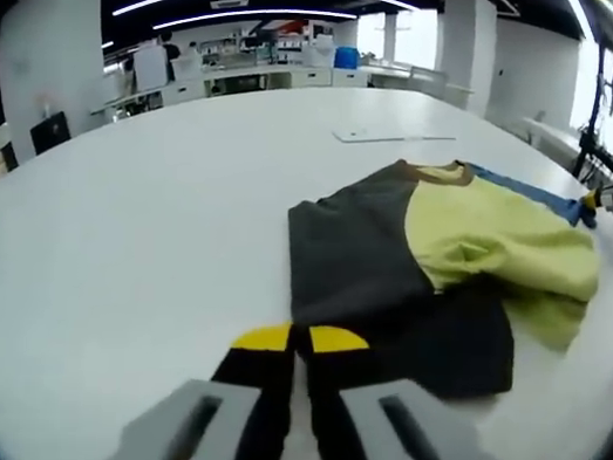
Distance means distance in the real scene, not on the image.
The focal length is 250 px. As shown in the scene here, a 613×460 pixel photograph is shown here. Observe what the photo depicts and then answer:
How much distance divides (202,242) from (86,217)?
20.7 centimetres

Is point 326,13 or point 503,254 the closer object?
point 503,254

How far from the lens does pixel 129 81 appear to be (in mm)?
1517

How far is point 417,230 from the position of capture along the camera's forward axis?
0.213 metres

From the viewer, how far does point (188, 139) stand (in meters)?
0.425

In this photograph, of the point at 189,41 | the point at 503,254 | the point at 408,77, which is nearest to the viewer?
the point at 503,254

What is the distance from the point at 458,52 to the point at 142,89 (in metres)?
4.666

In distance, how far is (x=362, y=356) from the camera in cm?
8.2

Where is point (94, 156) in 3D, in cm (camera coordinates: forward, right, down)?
(41.6, -51.5, -17.5)

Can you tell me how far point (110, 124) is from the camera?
0.665m

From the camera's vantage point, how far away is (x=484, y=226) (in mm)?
218

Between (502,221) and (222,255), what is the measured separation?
0.307 metres

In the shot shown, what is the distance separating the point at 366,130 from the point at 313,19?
6.819 meters

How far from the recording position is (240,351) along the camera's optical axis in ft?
0.289

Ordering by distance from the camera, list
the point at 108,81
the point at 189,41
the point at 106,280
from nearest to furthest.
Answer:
the point at 106,280 → the point at 108,81 → the point at 189,41

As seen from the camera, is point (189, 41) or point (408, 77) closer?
point (408, 77)

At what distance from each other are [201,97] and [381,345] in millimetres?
2248

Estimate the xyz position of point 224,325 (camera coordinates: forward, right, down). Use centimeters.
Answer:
(14.8, -5.3, 6.4)

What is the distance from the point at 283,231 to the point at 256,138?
25.6cm

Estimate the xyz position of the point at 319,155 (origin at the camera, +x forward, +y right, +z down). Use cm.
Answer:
(35.1, 1.9, -10.9)

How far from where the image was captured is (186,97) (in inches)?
67.54

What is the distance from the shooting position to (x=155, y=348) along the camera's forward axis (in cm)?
12.9

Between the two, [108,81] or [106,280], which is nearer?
[106,280]
